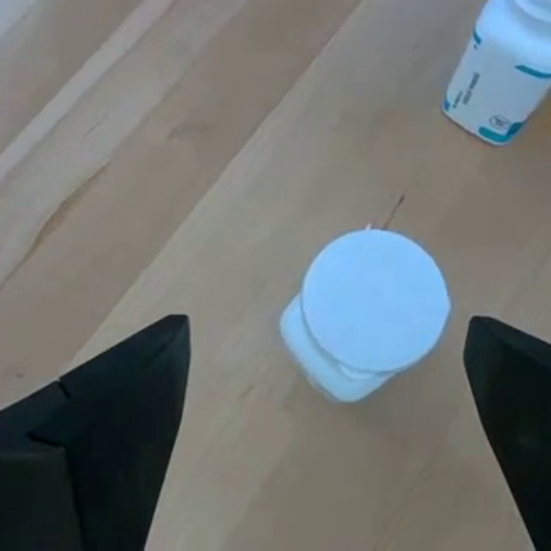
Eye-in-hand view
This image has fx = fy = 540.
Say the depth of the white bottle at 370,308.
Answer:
The camera is 145 millimeters from the white bottle at 370,308.
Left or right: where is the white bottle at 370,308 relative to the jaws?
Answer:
For the white bottle at 370,308, it's right.
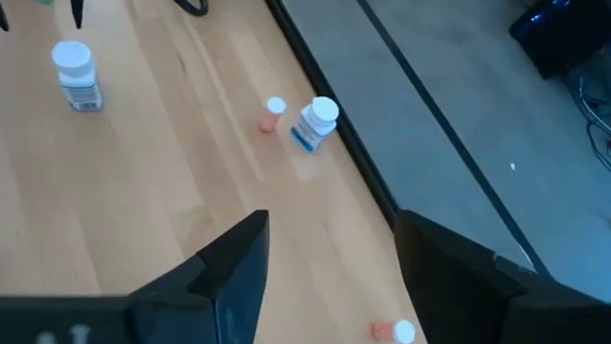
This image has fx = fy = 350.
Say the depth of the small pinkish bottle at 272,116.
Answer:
The camera is 484 millimeters from the small pinkish bottle at 272,116.
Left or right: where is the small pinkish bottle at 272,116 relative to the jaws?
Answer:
For the small pinkish bottle at 272,116, it's left.
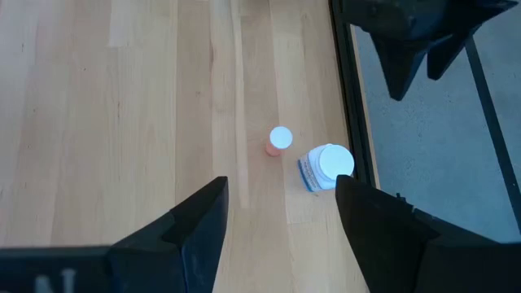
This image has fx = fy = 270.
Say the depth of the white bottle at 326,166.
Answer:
The camera is 280 millimeters from the white bottle at 326,166.
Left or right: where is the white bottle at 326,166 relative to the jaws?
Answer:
For the white bottle at 326,166, it's right.
